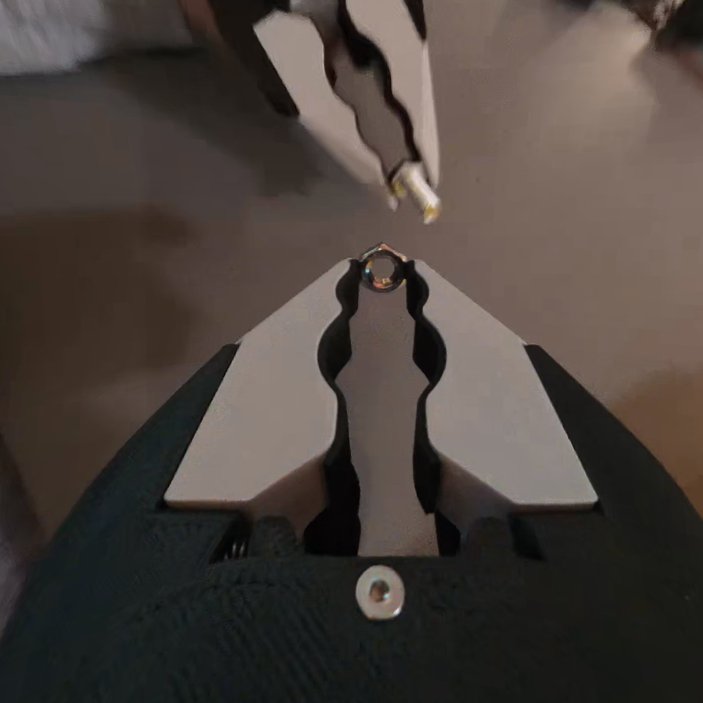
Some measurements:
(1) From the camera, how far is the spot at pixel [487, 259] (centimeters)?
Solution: 25.7 cm.
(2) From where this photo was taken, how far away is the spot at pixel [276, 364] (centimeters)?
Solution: 9.3 cm.
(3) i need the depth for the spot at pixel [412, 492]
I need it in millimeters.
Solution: 213 mm.
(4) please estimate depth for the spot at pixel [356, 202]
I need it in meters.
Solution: 0.253 m.
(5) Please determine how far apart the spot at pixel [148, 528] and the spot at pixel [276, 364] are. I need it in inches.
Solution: 1.5 in.
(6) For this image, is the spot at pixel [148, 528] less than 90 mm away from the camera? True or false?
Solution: True.
